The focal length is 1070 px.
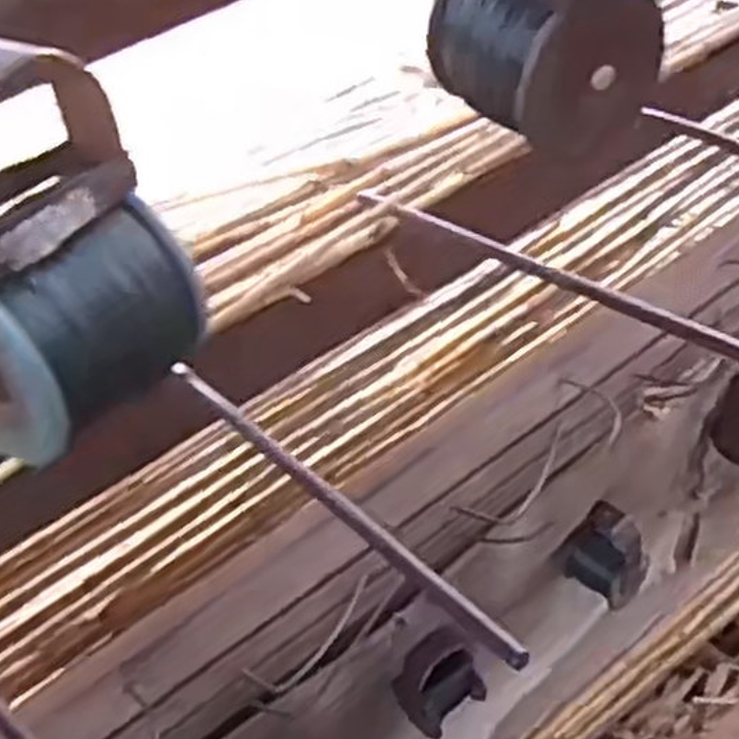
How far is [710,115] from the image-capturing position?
0.77 metres

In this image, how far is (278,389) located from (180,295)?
39.4 cm

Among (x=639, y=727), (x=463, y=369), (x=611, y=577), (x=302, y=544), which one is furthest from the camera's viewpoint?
(x=639, y=727)

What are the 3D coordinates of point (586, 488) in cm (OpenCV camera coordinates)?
(14.2, 7.8, 69.2)

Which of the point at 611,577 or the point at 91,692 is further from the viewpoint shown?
the point at 611,577

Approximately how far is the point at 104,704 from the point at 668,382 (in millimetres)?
391

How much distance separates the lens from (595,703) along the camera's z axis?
1197 mm

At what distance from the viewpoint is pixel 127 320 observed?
0.709 feet

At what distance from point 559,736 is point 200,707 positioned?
73.5cm

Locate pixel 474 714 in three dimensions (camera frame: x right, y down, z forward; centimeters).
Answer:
(8.3, 27.2, 83.6)

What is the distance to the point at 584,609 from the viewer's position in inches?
32.97

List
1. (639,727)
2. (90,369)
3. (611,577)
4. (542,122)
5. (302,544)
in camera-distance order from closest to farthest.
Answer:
(90,369)
(542,122)
(302,544)
(611,577)
(639,727)

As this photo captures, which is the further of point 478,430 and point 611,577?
point 611,577

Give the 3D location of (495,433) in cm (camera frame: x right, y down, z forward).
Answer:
(7.6, 3.9, 64.3)

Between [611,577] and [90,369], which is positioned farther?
[611,577]

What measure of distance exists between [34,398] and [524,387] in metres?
0.47

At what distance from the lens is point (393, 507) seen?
0.61 m

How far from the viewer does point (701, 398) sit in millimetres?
767

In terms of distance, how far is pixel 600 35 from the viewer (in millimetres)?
264

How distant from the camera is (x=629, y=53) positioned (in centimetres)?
27.3

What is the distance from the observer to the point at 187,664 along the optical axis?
551 mm

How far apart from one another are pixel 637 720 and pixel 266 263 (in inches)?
35.70

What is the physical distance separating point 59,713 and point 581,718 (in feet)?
2.67
